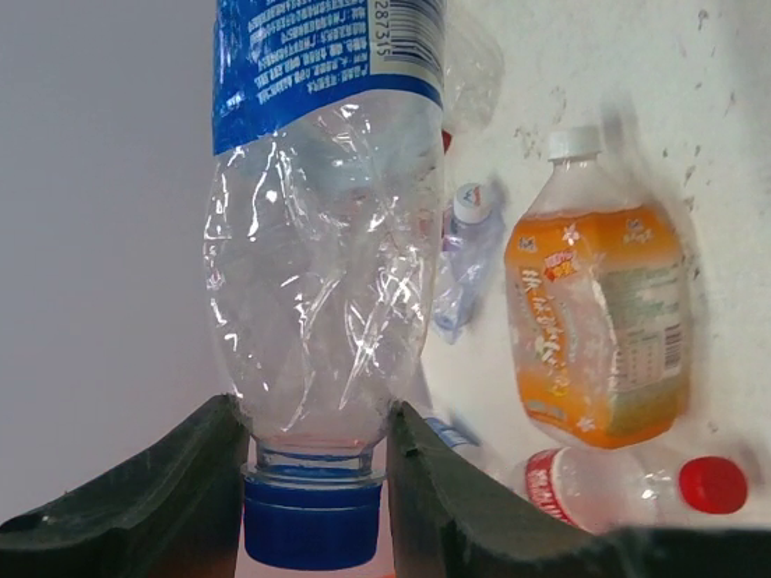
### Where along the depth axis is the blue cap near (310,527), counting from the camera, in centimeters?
11.5 cm.

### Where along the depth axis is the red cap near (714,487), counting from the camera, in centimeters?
32.5 cm.

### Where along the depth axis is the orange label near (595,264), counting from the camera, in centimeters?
33.8 cm.

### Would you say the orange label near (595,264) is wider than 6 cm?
Yes.

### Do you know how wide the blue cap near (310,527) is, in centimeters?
1.6 cm.

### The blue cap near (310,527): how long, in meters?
0.026 m.

